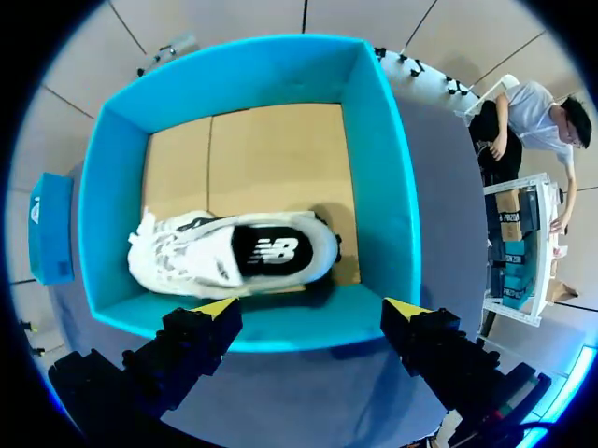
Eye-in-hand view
what depth is the spot at column 260, row 329 at
(Unit: centimetres) Estimated at 14.9 cm.
Could you estimate how far the spot at column 296, row 136 is from the camera? (Unit: centimetres) The camera is 26.4 cm from the spot at column 296, row 136.
How far does the spot at column 276, row 206 lie from the point of view of this shot? (Unit: centimetres) About 26.3 cm from the camera.
How much distance separates the camera from the spot at column 329, row 371? (Unit: centimetres) 26.8 cm or so.
Tell me the distance from the viewpoint to the spot at column 300, row 197. (Unit: centimetres) Estimated at 26.5 cm.
